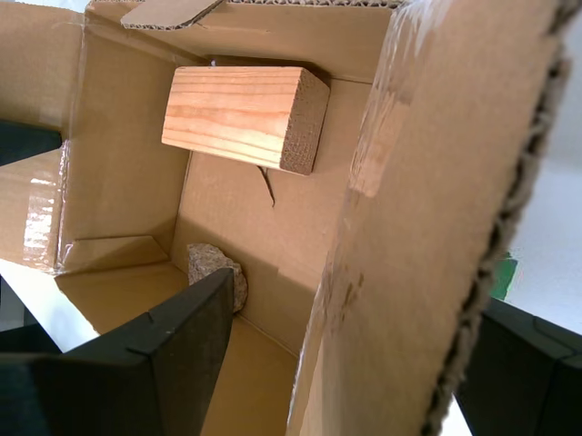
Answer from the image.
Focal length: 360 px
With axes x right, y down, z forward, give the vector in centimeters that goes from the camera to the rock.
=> (-7.2, 2.9, 28.4)
